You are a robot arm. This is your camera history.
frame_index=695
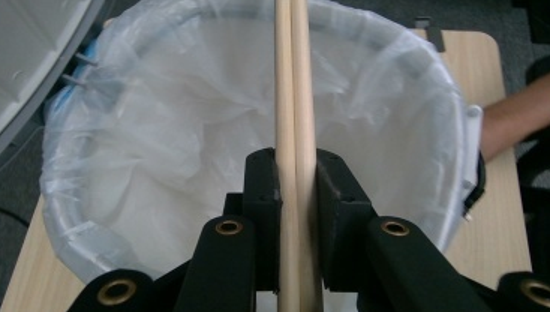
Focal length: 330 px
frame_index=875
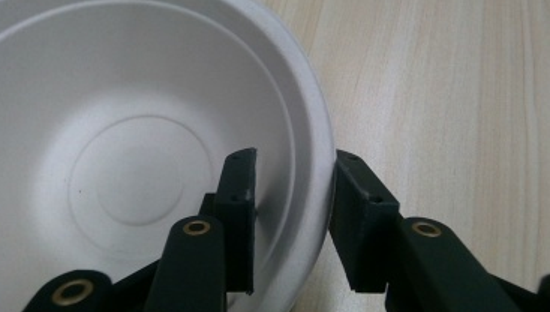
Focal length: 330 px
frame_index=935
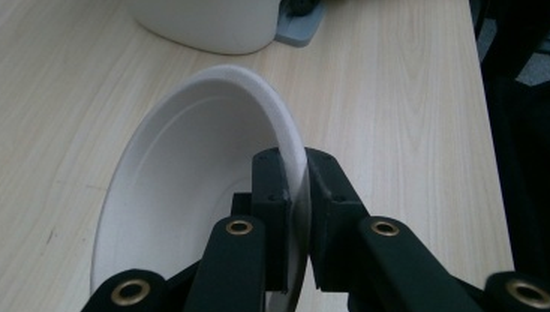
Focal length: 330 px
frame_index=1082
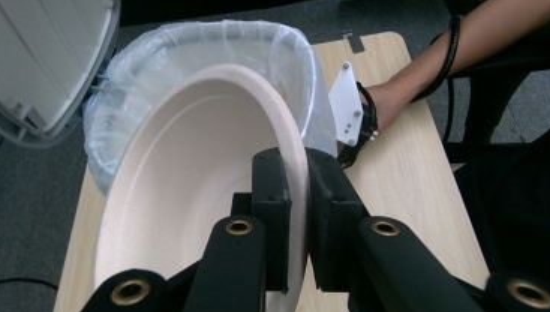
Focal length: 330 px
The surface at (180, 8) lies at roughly one thousand three hundred eighty-seven millimetres from the camera.
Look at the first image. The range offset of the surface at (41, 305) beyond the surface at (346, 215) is two hundred ninety-five millimetres.
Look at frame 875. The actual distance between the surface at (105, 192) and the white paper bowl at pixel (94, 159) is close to fifteen millimetres.
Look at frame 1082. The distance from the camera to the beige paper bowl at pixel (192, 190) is one hundred ninety-four millimetres.
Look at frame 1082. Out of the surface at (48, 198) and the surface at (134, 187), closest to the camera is the surface at (134, 187).
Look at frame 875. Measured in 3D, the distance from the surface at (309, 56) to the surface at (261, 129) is sixty-two millimetres.
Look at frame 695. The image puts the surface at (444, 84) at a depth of one hundred seventy-five millimetres.
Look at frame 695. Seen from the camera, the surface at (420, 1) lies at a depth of one thousand two hundred ninety-six millimetres.
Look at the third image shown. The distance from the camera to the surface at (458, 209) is two hundred sixty-five millimetres.
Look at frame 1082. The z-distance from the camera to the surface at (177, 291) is sixty-five millimetres.
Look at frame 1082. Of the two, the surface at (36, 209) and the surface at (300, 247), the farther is the surface at (36, 209).
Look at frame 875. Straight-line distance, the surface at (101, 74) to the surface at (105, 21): twenty-two millimetres.
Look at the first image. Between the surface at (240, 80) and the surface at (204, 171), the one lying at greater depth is the surface at (204, 171).
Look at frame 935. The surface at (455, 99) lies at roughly three hundred eighteen millimetres from the camera.
